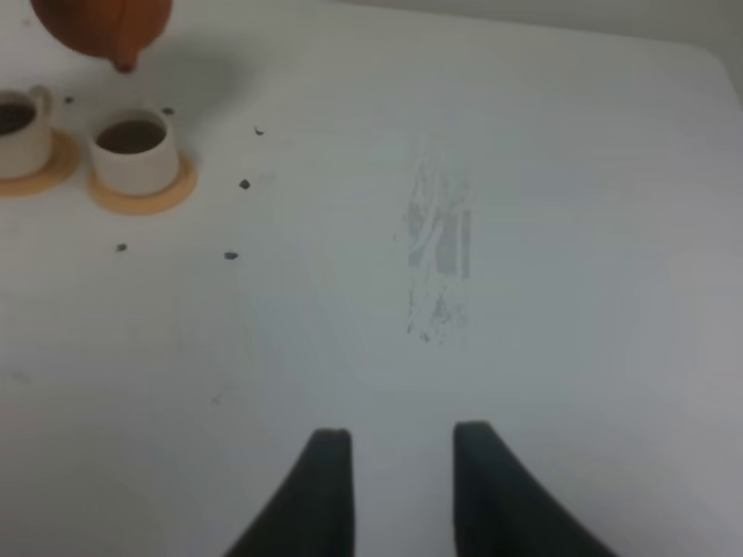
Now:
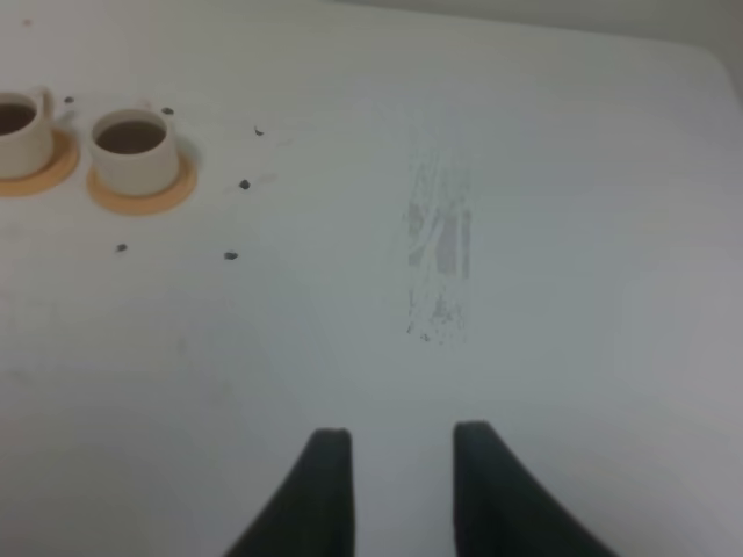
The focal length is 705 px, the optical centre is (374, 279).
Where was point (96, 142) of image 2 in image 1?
[97, 141]
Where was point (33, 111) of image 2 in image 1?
[32, 112]
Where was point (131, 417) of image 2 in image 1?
[131, 416]
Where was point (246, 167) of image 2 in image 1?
[246, 167]
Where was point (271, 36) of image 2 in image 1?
[271, 37]
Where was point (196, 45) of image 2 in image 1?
[196, 46]
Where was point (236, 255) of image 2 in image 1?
[236, 255]
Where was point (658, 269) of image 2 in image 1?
[658, 270]
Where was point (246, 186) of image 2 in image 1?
[246, 185]
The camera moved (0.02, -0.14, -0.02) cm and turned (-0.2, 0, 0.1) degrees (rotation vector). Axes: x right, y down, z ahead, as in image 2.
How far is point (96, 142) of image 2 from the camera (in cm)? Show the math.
Match in image 1: (97, 141)
Lens distortion: small
Corrected for the turn = (97, 141) rotated by (0.2, 0, -0.1) degrees = (97, 139)
Disparity in y = 139 - 142 = -3 px, too small to triangulate
Estimated depth ≈ 47.9 cm
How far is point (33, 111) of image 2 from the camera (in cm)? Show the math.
Match in image 1: (32, 112)
Lens distortion: small
Corrected for the turn = (32, 112) rotated by (0.2, 0, -0.1) degrees = (31, 110)
Disparity in x = 31 - 33 = -2 px, too small to triangulate
Estimated depth ≈ 49.7 cm
